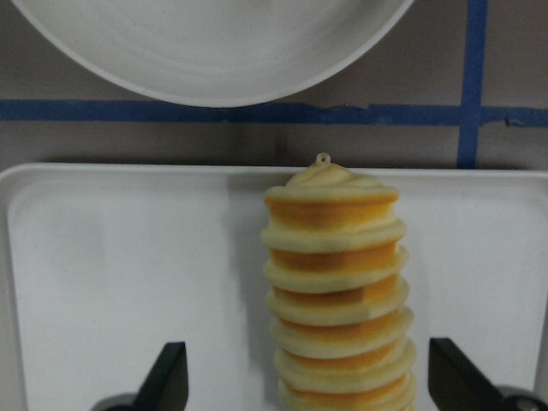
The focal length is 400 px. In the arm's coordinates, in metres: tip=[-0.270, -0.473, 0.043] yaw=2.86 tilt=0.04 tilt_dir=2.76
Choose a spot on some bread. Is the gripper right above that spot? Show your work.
Bread: pixel (336, 291)
Going straight down, the gripper lands at: (303, 343)
Offset right in the image ≈ 0.013 m
Offset up in the image ≈ 0.023 m
Image right, in the arm's axes = (cos(yaw), sin(yaw)) = (cos(2.86), sin(2.86)) = (-0.961, 0.278)
Image up, in the arm's axes = (-sin(yaw), cos(yaw)) = (-0.278, -0.961)
Move = offset right × image right + offset up × image up = 0.013 × (-0.961, 0.278) + 0.023 × (-0.278, -0.961) = (-0.019, -0.018) m
Goal = tip + move = (-0.270, -0.473) + (-0.019, -0.018) = (-0.289, -0.491) m
Distance to move = √((-0.019)² + (-0.018)²) = 0.026 m
Lined up (within 0.02 m)? 0.026 ≥ 0.02, so no
